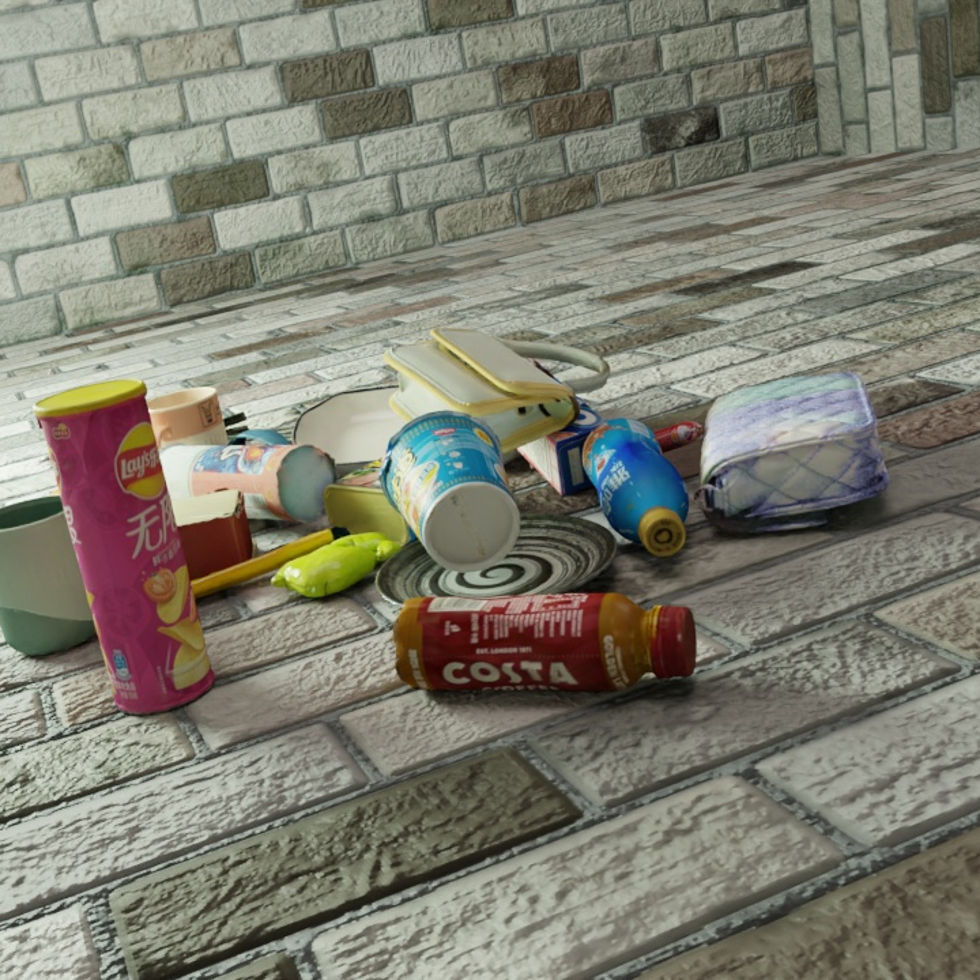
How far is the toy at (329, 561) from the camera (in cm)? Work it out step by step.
Edges: (286, 588), (392, 540)
Physical size across the view ≈ 9.2 cm
Apparent size = √((392 − 286)² + (588 − 540)²) = 116 px
Focal length ≈ 1250 px
Distance = focal length × physical size / apparent size = 1250 × 9.2 / 116 = 99.1 cm
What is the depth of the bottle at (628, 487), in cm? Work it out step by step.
Edges: (601, 424), (676, 554)
Physical size across the view ≈ 11.5 cm
Apparent size = √((676 − 601)² + (554 − 424)²) = 150 px
Distance = focal length × physical size / apparent size = 1250 × 11.5 / 150 = 95.8 cm
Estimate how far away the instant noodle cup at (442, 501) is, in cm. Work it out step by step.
Edges: (450, 411), (450, 570)
Physical size across the view ≈ 11.7 cm
Apparent size = 570 − 411 = 159 px
Distance = focal length × physical size / apparent size = 1250 × 11.7 / 159 = 92.0 cm
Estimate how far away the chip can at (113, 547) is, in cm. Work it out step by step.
Edges: (87, 384), (170, 709)
Physical size across the view ≈ 22.0 cm
Apparent size = √((170 − 87)² + (709 − 384)²) = 335 px
Distance = focal length × physical size / apparent size = 1250 × 22.0 / 335 = 82.1 cm
